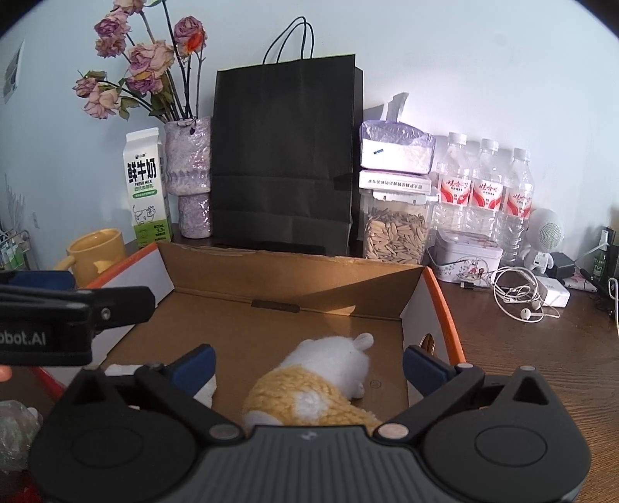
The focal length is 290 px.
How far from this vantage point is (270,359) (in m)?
0.260

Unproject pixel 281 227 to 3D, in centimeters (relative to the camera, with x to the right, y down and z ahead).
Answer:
(-4.9, -8.6, 47.7)

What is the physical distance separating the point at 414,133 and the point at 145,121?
0.654 metres

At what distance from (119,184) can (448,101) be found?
2.854ft

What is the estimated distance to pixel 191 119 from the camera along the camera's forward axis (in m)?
0.427

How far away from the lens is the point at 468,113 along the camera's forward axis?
38.9 centimetres

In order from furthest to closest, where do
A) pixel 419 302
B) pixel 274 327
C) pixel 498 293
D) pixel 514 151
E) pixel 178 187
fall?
pixel 178 187, pixel 514 151, pixel 498 293, pixel 274 327, pixel 419 302

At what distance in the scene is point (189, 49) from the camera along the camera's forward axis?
272 millimetres

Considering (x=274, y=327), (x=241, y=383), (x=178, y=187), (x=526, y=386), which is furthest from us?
(x=178, y=187)

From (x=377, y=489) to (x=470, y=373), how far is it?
57 millimetres

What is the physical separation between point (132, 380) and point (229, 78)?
1.642ft

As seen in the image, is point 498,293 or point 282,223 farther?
point 282,223

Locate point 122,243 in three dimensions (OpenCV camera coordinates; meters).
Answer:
(-0.282, -0.054, 0.365)

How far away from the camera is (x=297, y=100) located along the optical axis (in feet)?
1.258

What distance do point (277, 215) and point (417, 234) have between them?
0.748 feet

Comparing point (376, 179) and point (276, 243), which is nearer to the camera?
point (376, 179)

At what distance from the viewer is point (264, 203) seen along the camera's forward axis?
471mm

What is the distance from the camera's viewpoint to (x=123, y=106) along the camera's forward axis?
39.1 centimetres

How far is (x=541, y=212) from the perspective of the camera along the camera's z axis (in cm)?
39.0

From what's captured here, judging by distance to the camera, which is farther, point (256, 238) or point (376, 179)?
point (256, 238)

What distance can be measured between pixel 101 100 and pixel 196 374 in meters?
0.544

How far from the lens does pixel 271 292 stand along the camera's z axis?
0.329 m

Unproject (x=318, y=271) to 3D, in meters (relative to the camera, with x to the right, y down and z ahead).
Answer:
(0.008, -0.008, 0.306)
